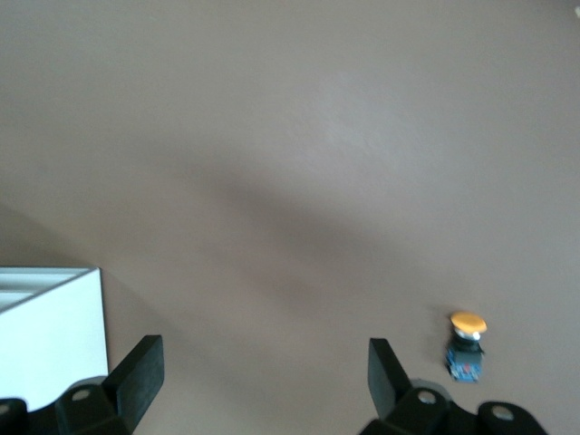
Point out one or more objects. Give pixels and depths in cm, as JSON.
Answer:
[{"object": "orange-capped button", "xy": [467, 345], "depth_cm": 43.4}, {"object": "cabinet", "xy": [54, 332], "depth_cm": 40.4}]

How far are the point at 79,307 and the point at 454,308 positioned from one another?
48.2 centimetres

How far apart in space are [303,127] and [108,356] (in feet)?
1.418

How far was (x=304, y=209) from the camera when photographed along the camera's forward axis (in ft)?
1.473

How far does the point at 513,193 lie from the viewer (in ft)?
1.379

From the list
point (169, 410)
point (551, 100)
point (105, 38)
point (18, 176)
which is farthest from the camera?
point (169, 410)

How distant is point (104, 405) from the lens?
0.107 metres

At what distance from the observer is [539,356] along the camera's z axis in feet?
1.477

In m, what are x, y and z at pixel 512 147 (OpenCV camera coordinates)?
(0.261, -0.085, 0.412)

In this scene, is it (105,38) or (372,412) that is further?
(372,412)

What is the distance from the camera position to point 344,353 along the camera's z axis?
0.476m

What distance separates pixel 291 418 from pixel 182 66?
499 mm

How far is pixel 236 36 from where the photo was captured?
422mm

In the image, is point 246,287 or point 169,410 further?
point 169,410

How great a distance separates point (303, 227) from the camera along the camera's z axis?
0.453 metres

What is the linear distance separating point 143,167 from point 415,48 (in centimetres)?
36.8

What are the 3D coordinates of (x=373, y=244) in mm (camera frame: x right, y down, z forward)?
(104, 32, 447)

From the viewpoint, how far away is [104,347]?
1.661 ft
